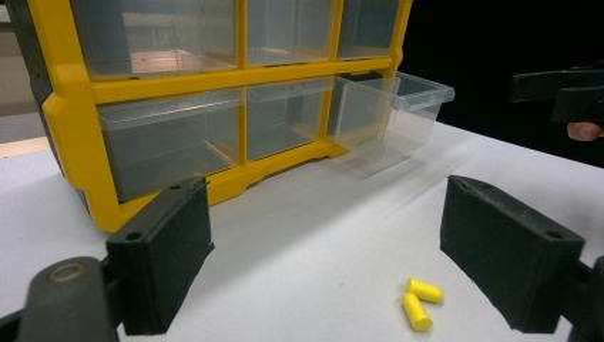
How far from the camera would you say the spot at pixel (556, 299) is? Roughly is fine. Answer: Approx. 7 cm.
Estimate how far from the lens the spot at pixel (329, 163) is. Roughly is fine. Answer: Approx. 40 cm.
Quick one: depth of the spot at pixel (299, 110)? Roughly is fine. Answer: Approx. 35 cm.
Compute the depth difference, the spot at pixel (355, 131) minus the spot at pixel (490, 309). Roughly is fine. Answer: Approx. 13 cm.
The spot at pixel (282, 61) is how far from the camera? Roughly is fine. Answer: Approx. 30 cm.
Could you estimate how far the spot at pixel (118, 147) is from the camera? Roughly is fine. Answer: Approx. 23 cm.
